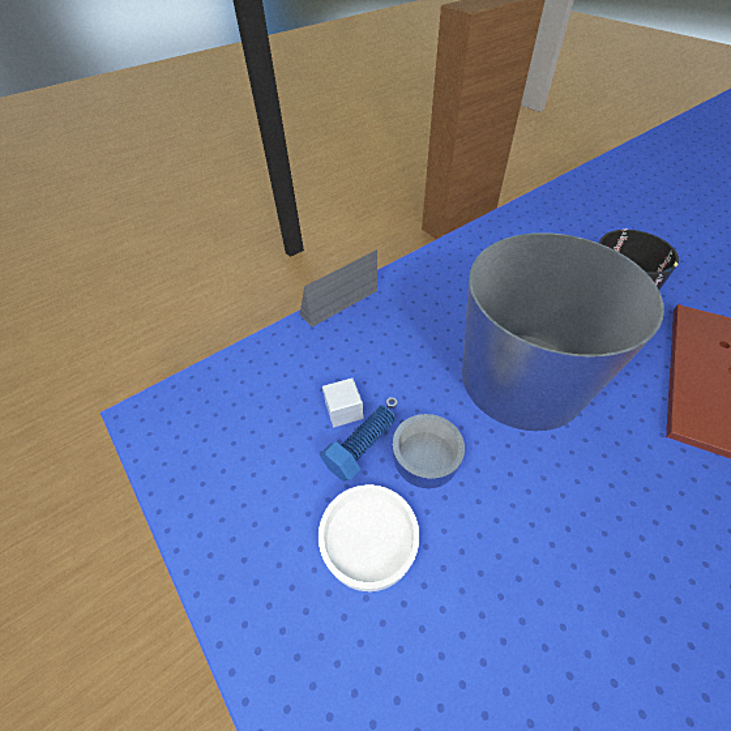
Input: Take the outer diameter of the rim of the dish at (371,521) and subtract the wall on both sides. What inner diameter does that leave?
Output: 6.7 cm
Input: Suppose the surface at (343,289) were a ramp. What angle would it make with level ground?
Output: 90°
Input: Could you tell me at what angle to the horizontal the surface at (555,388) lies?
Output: 84°
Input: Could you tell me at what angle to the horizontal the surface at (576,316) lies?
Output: 84°
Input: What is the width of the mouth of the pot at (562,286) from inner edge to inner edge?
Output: 13.9 cm
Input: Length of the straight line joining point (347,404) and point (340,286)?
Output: 15.0 cm
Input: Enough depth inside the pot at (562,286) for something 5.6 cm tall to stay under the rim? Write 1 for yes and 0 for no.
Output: 1
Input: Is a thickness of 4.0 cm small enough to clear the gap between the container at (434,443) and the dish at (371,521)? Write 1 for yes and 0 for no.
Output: 0
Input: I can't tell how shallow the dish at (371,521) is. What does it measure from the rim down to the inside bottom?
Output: 1.3 cm
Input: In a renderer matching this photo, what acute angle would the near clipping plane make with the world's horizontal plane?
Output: 39°
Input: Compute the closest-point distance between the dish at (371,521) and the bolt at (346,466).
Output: 0.8 cm
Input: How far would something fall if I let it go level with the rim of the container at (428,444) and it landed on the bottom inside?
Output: 2.1 cm
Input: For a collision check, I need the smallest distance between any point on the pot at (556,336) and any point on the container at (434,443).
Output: 4.2 cm
